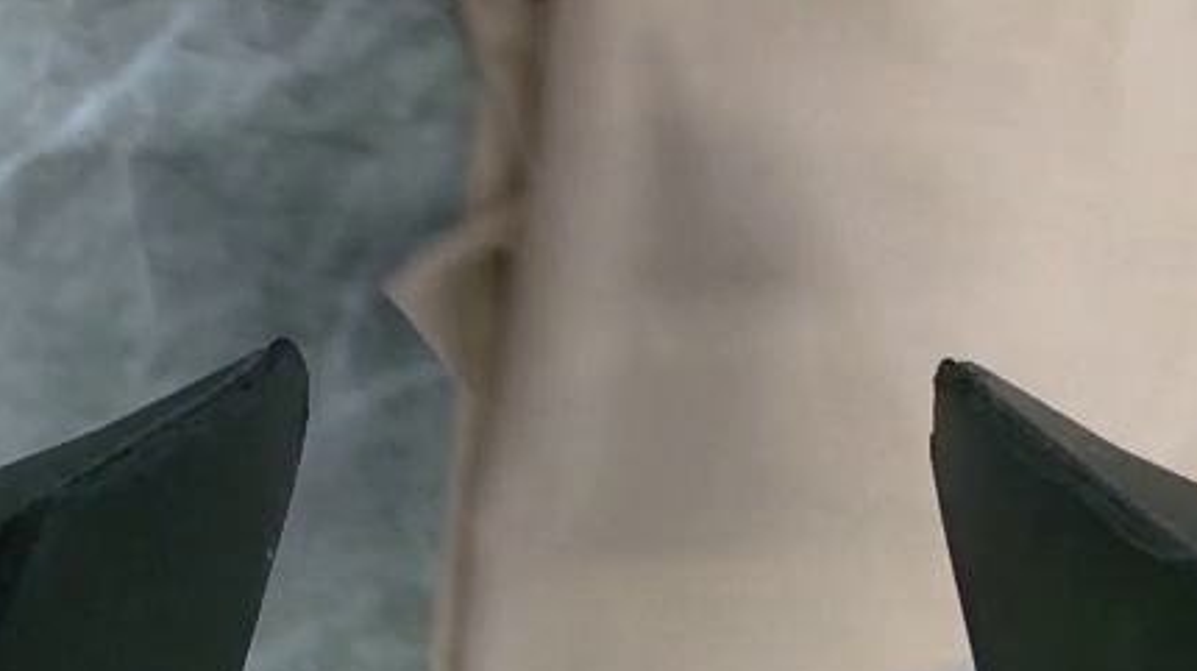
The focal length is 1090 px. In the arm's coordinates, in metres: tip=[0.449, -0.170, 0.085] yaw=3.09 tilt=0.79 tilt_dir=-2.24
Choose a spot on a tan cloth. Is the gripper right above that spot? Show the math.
Tan cloth: at (906, 45)
Going straight down, the gripper lands at: (457, 264)
Offset right in the picture ≈ 0.082 m
Offset up in the picture ≈ 0.040 m
Picture right, in the arm's axes = (cos(yaw), sin(yaw)) = (cos(3.09), sin(3.09)) = (-0.999, 0.052)
Picture up, in the arm's axes = (-sin(yaw), cos(yaw)) = (-0.052, -0.999)
Move = offset right · picture right + offset up · picture up = 0.082 · (-0.999, 0.052) + 0.040 · (-0.052, -0.999) = (-0.084, -0.036) m
Target = tip + move = (0.449, -0.170) + (-0.084, -0.036) = (0.365, -0.206) m
Distance to move = √((-0.084)² + (-0.036)²) = 0.091 m
Lined up (within 0.02 m)? 0.091 ≥ 0.02, so no
